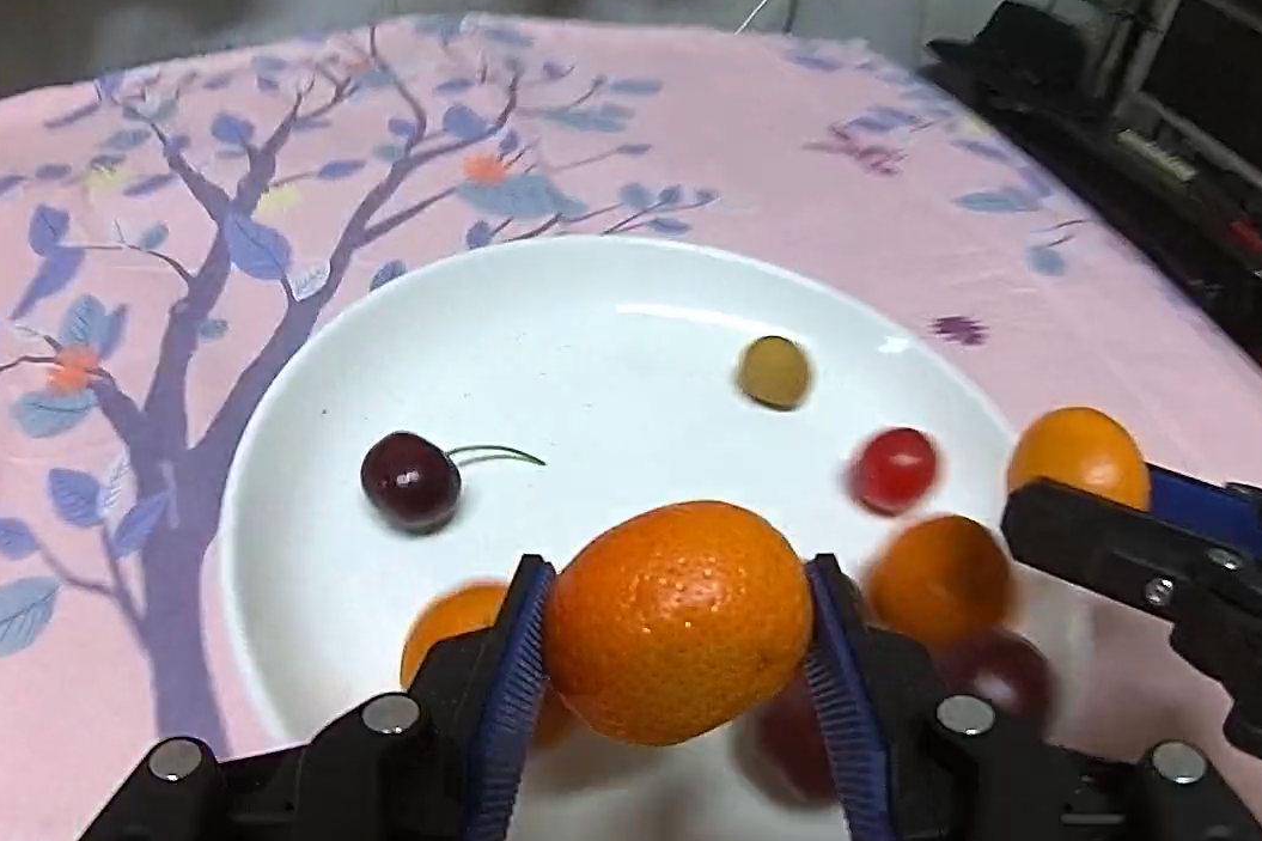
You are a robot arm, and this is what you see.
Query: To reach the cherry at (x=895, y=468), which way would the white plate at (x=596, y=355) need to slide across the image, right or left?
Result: right
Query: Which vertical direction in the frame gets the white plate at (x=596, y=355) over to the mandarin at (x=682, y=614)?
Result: down
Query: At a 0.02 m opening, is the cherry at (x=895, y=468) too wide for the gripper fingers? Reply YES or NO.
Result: YES
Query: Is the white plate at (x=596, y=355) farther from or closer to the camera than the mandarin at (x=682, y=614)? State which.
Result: farther
